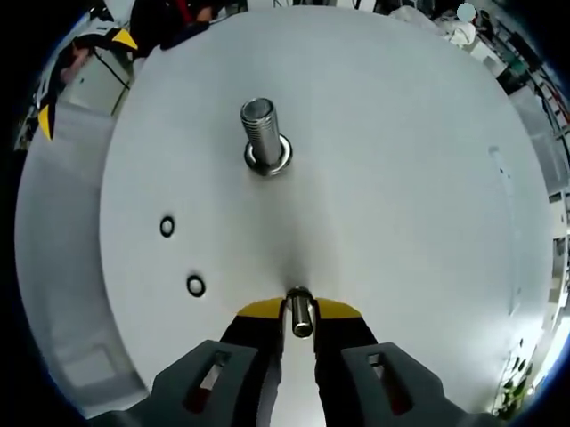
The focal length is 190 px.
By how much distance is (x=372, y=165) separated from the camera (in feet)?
0.483

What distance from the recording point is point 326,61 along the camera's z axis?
171mm

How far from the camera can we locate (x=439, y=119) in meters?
0.158

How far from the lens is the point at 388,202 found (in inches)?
5.59

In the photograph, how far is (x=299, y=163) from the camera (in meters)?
0.148

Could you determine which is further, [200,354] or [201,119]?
[201,119]

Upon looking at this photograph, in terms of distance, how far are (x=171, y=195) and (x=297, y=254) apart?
0.123 meters

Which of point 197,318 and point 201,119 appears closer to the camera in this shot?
point 197,318

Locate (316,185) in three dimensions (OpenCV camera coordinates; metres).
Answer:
(0.020, -0.025, 0.145)

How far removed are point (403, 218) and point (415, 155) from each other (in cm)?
6.8

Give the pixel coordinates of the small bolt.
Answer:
(302,317)

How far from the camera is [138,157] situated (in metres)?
0.155

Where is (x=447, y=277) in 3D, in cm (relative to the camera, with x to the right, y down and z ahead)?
(15.1, 5.7, 13.0)

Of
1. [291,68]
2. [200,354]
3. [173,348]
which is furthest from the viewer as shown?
[291,68]

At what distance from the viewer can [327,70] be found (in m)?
0.168

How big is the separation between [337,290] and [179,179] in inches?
6.44

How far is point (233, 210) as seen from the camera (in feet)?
0.468

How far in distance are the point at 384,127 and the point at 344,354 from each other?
0.185m
